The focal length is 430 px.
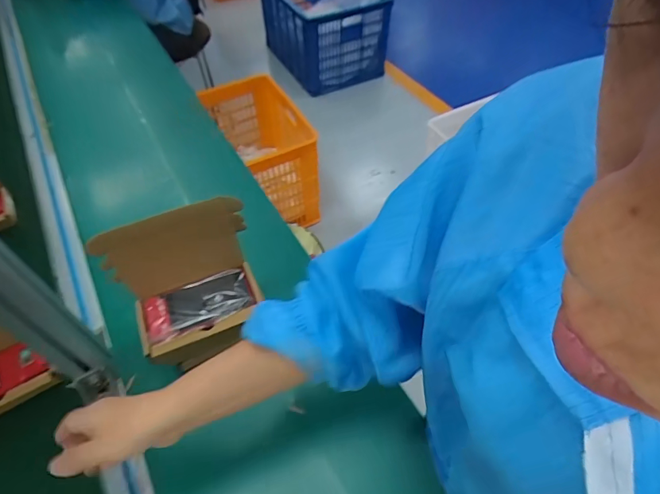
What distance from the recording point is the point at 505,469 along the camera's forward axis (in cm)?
23.8

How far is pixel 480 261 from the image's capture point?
0.23 metres

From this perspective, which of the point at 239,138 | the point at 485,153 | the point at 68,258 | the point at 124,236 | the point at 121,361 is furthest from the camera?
the point at 239,138

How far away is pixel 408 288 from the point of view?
0.903 ft

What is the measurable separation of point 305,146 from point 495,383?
1.43 m

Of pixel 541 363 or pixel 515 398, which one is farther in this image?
pixel 515 398

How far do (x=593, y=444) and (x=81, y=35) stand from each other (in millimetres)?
1890

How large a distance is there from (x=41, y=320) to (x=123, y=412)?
0.15 meters

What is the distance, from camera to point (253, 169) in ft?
5.12

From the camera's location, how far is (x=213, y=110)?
223.3cm

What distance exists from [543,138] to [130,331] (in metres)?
0.55

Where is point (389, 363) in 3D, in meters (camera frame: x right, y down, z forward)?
(0.048, 0.093, 0.341)

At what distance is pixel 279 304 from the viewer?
0.40 meters

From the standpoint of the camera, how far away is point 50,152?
0.84m

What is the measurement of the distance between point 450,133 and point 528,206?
1523 millimetres

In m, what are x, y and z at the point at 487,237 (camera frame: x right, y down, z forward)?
(0.083, -0.005, 0.225)

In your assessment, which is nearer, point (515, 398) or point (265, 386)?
point (515, 398)

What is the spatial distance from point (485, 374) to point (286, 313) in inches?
7.48

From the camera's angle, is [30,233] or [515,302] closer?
[515,302]

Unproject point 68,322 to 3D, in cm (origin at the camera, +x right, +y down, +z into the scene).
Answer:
(-28.5, 8.2, 46.4)

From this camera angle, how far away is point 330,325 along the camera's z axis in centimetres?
36.6

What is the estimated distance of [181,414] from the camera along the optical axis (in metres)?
0.35

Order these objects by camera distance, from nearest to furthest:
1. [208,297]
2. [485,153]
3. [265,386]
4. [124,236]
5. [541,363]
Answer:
1. [541,363]
2. [485,153]
3. [265,386]
4. [124,236]
5. [208,297]
